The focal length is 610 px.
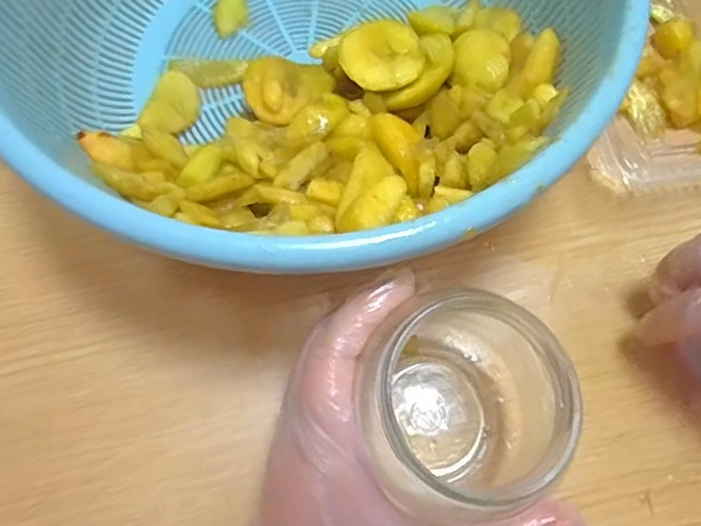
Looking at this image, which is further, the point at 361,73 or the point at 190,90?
the point at 190,90

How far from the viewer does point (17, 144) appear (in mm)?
222

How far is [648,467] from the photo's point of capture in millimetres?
321

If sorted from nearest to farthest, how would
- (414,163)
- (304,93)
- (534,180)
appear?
(534,180), (414,163), (304,93)

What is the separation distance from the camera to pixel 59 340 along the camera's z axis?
0.325 m

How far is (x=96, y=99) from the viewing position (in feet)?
1.110

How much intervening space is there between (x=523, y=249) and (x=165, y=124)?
21.8 centimetres

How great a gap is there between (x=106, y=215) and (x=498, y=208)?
0.467ft

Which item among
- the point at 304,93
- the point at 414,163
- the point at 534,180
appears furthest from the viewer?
the point at 304,93

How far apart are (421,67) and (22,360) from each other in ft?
0.839

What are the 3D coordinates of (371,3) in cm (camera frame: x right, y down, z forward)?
(1.4, -17.6, 39.2)

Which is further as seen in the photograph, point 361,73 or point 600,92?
point 361,73

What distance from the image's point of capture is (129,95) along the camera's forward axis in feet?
1.171

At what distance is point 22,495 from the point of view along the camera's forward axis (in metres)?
0.304

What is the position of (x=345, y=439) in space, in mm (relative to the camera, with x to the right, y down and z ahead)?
(-2, 61, 231)

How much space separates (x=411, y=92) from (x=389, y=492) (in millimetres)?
194

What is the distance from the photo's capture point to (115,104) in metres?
0.347

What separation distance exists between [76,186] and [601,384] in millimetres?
272

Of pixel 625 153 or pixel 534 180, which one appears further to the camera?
pixel 625 153

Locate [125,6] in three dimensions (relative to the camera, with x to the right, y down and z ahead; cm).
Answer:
(-14.3, -16.3, 36.5)

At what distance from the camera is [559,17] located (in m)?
0.311

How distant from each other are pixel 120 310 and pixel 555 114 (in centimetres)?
24.3

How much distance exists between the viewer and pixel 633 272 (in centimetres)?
34.9
